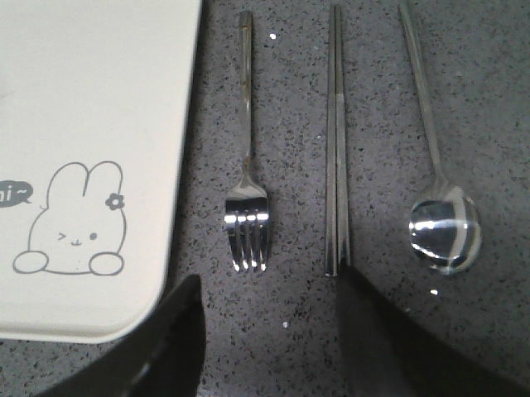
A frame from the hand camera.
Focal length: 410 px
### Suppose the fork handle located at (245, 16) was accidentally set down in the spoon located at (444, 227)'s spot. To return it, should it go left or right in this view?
left

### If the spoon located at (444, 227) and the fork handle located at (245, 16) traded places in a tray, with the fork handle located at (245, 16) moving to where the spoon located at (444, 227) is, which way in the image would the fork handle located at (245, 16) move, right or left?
right

